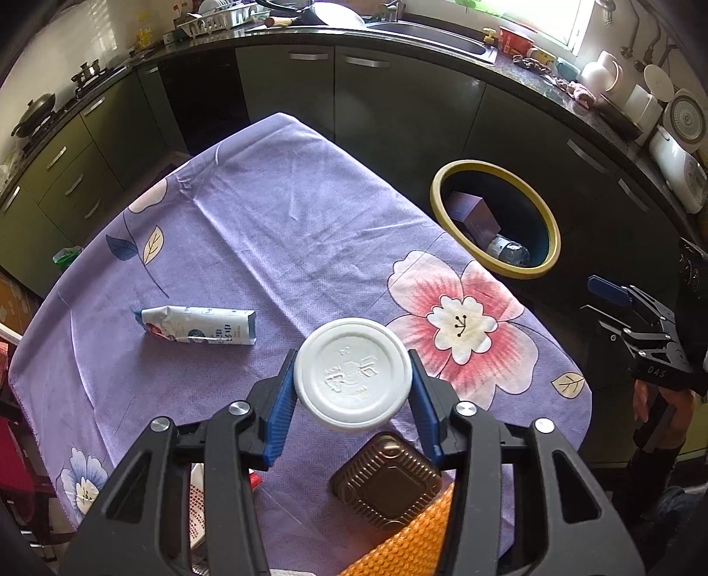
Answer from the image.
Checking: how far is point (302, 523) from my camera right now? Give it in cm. about 15 cm
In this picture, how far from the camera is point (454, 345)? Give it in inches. about 9 in
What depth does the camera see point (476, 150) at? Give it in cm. about 60 cm
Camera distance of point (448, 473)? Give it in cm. about 17 cm
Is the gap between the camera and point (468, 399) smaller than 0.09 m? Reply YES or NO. NO
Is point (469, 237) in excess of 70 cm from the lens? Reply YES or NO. NO
